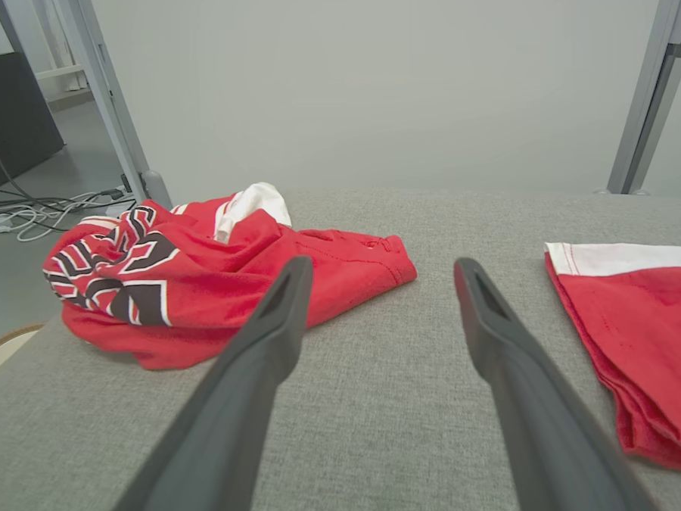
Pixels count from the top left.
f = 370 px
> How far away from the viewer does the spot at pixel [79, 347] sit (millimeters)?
around 275 millimeters
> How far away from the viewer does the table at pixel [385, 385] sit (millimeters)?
around 201 millimeters
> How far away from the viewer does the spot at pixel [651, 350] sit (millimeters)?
around 174 millimeters
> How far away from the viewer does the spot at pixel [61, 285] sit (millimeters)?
around 271 millimeters
